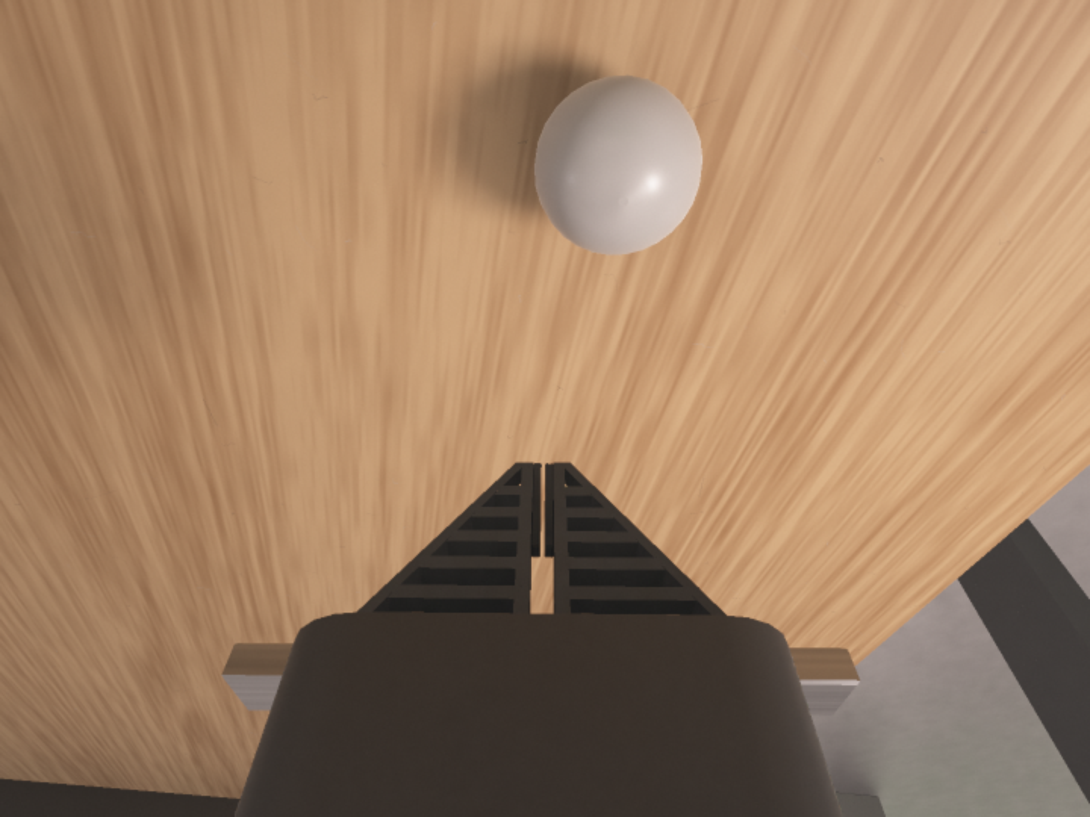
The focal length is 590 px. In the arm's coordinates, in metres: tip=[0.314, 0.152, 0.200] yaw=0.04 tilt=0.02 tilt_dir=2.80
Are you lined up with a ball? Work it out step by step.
Ball: at (618, 165)
Where the gripper would land: (551, 215)
Gap right in the image ≈ 0.020 m
Gap up in the image ≈ 0.038 m
Image right, in the arm's axes = (cos(yaw), sin(yaw)) = (cos(0.04), sin(0.04)) = (0.999, 0.040)
Image up, in the arm's axes = (-sin(yaw), cos(yaw)) = (-0.040, 0.999)
Move = gap right × image right + gap up × image up = 0.020 × (0.999, 0.040) + 0.038 × (-0.040, 0.999) = (0.018, 0.039) m
Goal = tip + move = (0.314, 0.152) + (0.018, 0.039) = (0.332, 0.191) m
Distance to move = √(0.018² + 0.039²) = 0.043 m
Lined up (within 0.02 m)? 0.043 ≥ 0.02, so no
